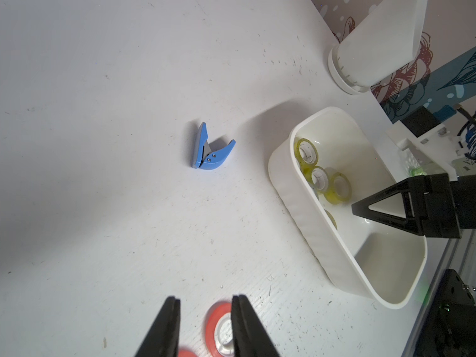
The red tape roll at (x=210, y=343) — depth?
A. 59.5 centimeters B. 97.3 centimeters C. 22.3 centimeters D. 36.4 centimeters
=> C
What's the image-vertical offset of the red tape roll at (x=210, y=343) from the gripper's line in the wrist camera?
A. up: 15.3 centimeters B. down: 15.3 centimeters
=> B
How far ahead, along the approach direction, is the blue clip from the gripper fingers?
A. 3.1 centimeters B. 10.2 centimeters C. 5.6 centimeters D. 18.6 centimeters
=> D
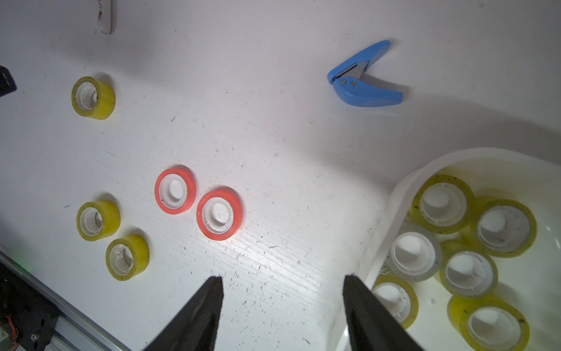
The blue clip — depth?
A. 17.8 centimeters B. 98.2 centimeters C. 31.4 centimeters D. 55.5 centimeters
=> A
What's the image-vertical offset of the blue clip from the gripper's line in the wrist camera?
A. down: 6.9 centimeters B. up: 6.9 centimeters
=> B
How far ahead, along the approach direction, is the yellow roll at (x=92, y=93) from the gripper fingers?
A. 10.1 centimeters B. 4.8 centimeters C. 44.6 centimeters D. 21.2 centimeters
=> D
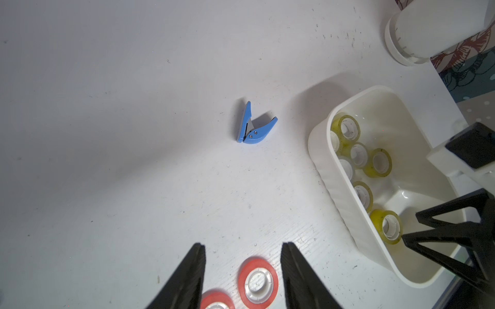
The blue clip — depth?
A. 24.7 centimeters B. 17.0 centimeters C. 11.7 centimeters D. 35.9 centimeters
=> A
